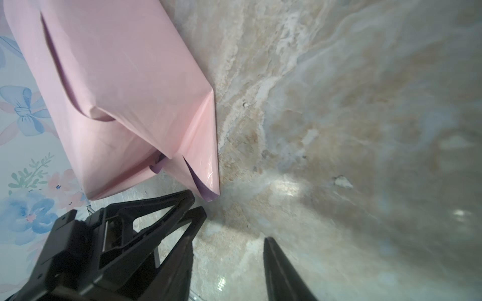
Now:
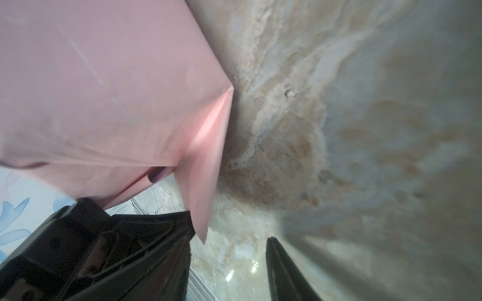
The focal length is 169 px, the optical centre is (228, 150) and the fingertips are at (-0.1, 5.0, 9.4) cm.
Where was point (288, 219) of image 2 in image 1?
[245, 188]
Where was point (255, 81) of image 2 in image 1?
[225, 96]
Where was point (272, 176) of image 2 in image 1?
[235, 158]
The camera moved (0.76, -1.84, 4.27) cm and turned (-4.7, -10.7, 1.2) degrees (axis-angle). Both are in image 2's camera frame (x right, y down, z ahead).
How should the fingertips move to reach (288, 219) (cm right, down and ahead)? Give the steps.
Match in image 1: (245, 188)
Lens distortion: small
Without the rotation = (245, 188) rotated by (4.7, 10.7, -1.2) degrees = (278, 174)
Disparity in y = 174 − 219 = -45 px
Pixels from centre = 174 − 150 = 24 px
Depth = (focal length × move down − pixels from centre × move ahead) ÷ disparity = (169 × (-1.84) − 24 × 4.27) ÷ (-45) = (-310.96 − 102.48) ÷ (-45) = -413.44 ÷ (-45) = 9.2 cm
Right of the camera ≈ 3.3 cm
Down from the camera ≈ 3.5 cm
Offset = (right, down, depth) − fingertips = (3.3, 3.5, 9.2) − (-0.1, 5.0, 9.4) = (3.4, -1.5, -0.2) cm
Between the fingers? maybe
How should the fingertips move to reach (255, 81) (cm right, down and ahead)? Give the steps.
Match in image 1: (225, 96)
Lens distortion: small
Without the rotation = (225, 96) rotated by (4.7, 10.7, -1.2) degrees = (256, 79)
Disparity in y = 79 − 81 = -2 px, too small to triangulate
Depth by eye ≈ 8.1 cm
Right of the camera ≈ 1.3 cm
Down from the camera ≈ -3.1 cm
Offset = (right, down, depth) − fingertips = (1.3, -3.1, 8.1) − (-0.1, 5.0, 9.4) = (1.4, -8.1, -1.3) cm
Between the fingers? no
